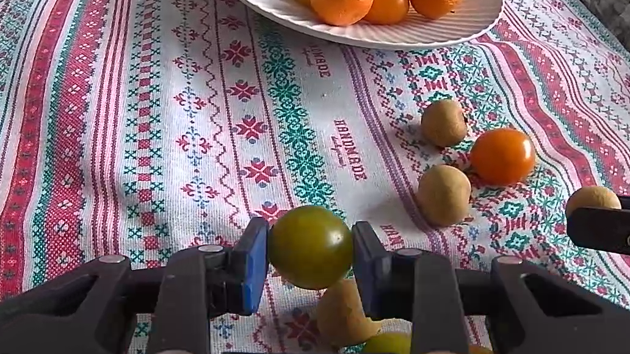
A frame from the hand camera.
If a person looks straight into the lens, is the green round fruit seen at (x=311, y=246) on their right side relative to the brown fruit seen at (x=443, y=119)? Yes
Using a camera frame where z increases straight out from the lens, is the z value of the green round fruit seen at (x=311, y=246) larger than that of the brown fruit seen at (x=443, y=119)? No
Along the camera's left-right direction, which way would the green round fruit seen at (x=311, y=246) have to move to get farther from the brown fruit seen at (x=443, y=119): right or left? Left
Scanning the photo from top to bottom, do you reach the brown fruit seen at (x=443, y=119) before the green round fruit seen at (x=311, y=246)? Yes
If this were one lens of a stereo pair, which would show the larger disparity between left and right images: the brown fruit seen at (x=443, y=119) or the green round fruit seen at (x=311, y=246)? The green round fruit
